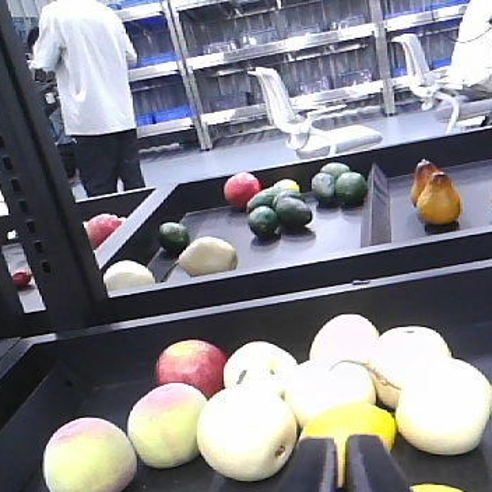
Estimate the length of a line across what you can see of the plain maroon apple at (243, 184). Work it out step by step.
Real size ≈ 8.0 cm
Opposite edges: (228, 202), (252, 175)
Size in pixels = √((252 − 228)² + (202 − 175)²) = 36 px
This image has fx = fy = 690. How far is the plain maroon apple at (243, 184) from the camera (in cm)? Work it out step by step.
Depth = focal length × real size / size in pixels = 690 × 8.0 / 36 = 153.3 cm
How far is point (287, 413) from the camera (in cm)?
60.6
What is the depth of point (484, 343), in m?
0.77
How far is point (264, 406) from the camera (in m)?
0.59
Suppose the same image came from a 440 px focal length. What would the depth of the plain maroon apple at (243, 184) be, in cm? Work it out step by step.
Depth = focal length × real size / size in pixels = 440 × 8.0 / 36 = 97.8 cm
